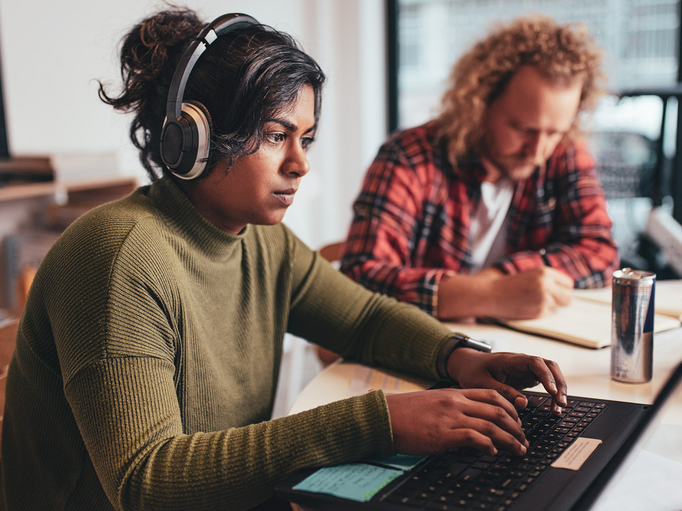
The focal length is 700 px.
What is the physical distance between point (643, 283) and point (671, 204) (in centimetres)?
240

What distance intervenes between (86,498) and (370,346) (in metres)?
0.46

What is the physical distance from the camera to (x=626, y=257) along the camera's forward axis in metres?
3.09

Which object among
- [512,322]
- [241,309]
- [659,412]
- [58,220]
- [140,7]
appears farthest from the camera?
[140,7]

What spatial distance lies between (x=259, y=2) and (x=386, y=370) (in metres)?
2.39

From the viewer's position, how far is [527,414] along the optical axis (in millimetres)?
841

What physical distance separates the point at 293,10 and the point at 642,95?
1677 millimetres

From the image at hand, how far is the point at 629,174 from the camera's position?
10.6 feet

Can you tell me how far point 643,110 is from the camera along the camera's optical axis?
129 inches

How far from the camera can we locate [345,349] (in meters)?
1.15

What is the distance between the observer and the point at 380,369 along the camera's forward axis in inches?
43.8

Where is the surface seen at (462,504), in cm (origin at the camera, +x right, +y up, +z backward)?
(11, -22, -63)

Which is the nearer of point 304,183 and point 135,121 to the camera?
point 135,121

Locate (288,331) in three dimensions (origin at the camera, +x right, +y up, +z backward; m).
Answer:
(-0.09, -0.13, -1.19)

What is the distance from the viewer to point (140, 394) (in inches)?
29.1

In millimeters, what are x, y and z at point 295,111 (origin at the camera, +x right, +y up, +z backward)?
(-60, 192, -944)

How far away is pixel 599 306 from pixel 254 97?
82cm

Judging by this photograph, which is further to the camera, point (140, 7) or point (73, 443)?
point (140, 7)

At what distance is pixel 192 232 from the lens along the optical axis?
94 cm

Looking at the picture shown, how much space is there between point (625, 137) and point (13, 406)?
3030 millimetres

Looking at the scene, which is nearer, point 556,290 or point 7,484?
point 7,484

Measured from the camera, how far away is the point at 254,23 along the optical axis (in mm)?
961

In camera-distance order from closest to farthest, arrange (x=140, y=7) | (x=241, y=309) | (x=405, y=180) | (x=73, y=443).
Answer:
(x=73, y=443) < (x=241, y=309) < (x=405, y=180) < (x=140, y=7)
